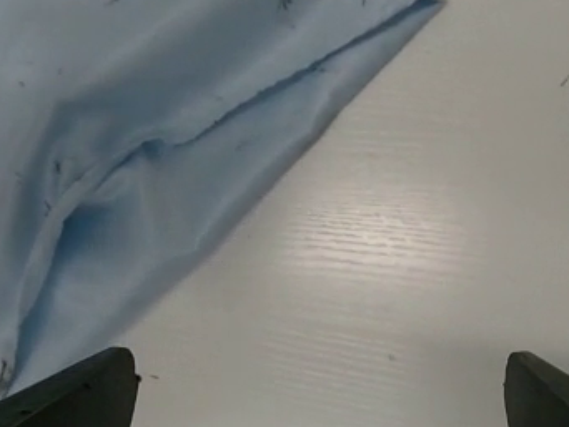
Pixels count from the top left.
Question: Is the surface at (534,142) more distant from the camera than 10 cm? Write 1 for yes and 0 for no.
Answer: 1

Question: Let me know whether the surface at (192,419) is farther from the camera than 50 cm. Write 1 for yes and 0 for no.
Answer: 0

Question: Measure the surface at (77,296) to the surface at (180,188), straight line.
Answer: About 9.0 cm, straight-line.

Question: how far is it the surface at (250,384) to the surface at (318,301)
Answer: 6.0 cm or so.

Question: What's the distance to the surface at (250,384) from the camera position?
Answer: About 35.5 cm from the camera.

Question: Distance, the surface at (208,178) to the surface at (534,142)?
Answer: Around 17.3 cm.

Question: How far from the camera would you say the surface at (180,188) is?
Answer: It's 37.5 cm away.

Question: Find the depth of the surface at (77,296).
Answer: The surface at (77,296) sits about 39.1 cm away.

